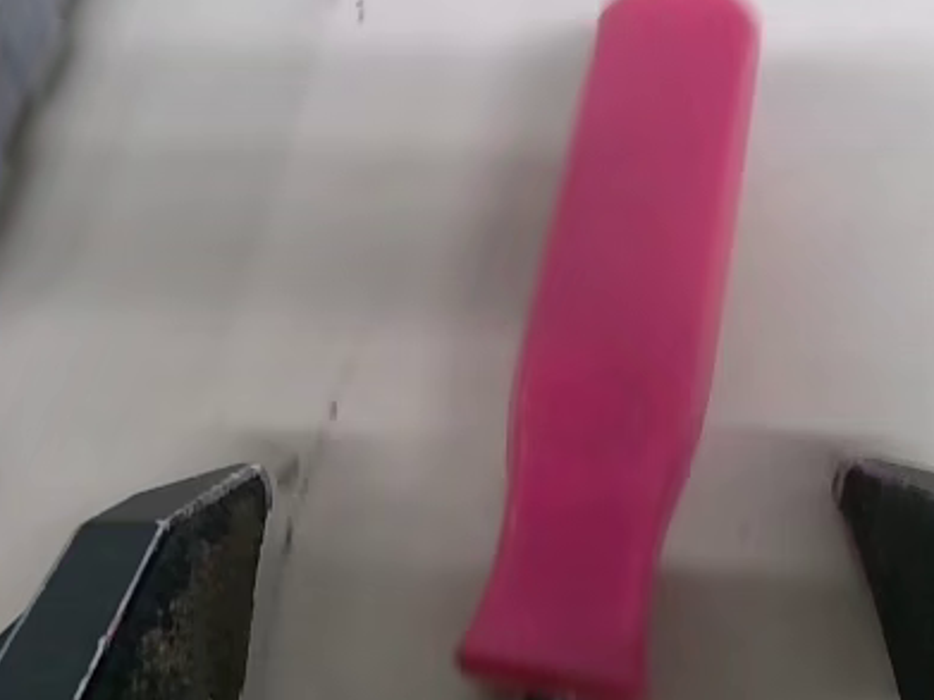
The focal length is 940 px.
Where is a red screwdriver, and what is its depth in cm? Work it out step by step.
Position in the image: (612, 381)
Edges: (509, 479), (671, 512)
Apparent size = sqrt((671 - 509)**2 + (512 - 479)**2) = 165 px
Real size ~ 1.6 cm
Depth = focal length * real size / apparent size = 940 * 1.6 / 165 = 9.1 cm
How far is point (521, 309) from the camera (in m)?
0.11
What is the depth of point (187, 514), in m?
0.08
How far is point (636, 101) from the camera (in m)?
0.10
